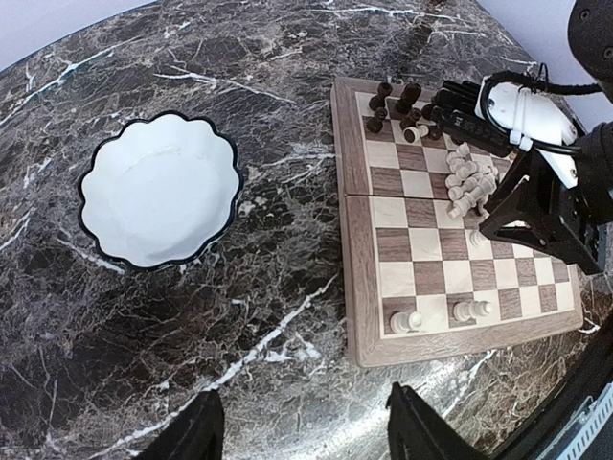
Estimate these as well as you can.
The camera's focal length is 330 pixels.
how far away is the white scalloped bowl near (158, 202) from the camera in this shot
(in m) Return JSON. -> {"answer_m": 0.273}
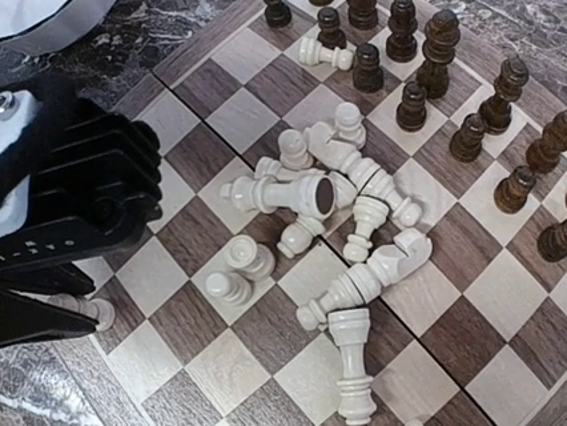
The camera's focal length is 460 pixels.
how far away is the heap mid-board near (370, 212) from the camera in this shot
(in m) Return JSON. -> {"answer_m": 0.193}
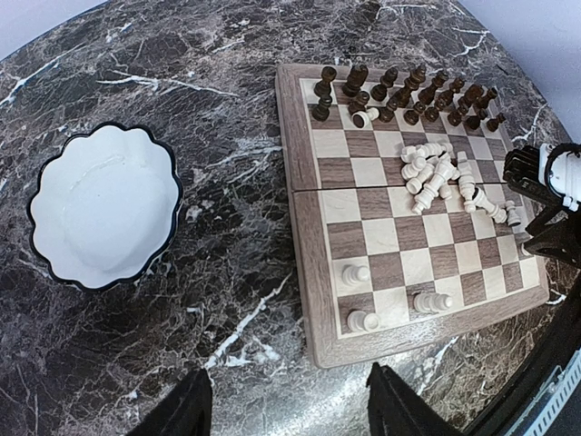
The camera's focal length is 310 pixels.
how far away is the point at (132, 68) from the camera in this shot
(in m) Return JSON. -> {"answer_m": 0.302}
